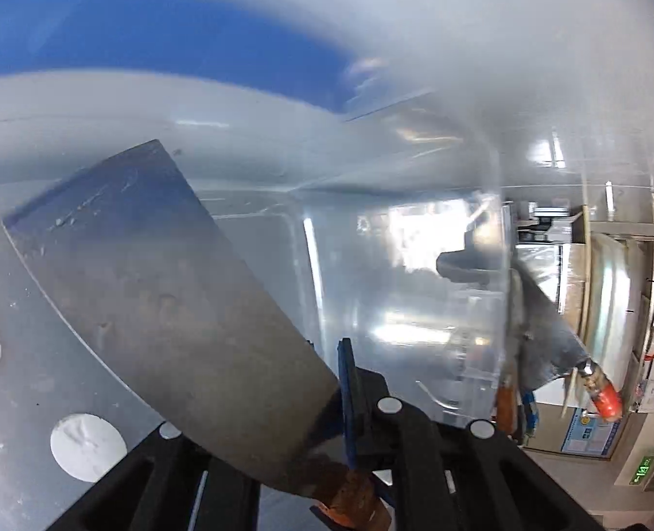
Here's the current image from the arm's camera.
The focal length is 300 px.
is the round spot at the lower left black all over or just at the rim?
Neither, it's white.

what depth is the spot at column 144, row 428 at
Reply in plain English.
Measured from the camera, the spot at column 144, row 428 is 0.158 metres away.

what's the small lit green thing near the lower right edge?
It looks like an exit sign.

Estimate the true distance between the grey blade at pixel column 166, row 295 and the spot at column 110, row 427. Reply in plain English.
Between the grey blade at pixel column 166, row 295 and the spot at column 110, row 427, the distance is 0.164 metres.

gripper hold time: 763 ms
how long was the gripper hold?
763 ms

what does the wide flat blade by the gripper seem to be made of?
It looks like metal, probably steel.

